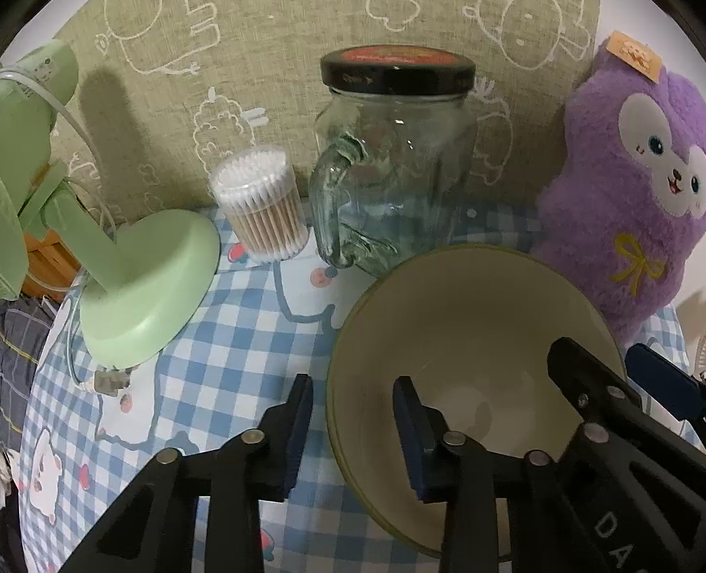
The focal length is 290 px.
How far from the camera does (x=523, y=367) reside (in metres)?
0.12

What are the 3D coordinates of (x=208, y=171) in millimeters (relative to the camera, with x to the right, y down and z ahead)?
(-135, -110, 232)

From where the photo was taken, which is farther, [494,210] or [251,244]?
[494,210]

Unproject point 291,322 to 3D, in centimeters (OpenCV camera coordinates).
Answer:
(-4.0, 2.3, 18.3)

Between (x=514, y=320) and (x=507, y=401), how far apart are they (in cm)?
4.1

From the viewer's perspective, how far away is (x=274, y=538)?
10.6 centimetres

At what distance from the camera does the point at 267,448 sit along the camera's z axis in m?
0.07

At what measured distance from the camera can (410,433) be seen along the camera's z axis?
3.10 inches

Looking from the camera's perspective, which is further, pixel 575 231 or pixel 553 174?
pixel 553 174

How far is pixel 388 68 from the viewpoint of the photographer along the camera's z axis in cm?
8.5

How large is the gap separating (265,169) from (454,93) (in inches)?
4.82

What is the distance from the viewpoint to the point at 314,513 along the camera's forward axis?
0.12 m

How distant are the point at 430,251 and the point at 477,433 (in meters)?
0.09

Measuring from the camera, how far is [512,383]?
12.2cm

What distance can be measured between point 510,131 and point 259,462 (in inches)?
9.61

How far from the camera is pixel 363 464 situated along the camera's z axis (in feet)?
0.27

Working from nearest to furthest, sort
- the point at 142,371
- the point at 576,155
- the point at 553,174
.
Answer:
1. the point at 576,155
2. the point at 142,371
3. the point at 553,174

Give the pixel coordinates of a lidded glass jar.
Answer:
[394, 167]
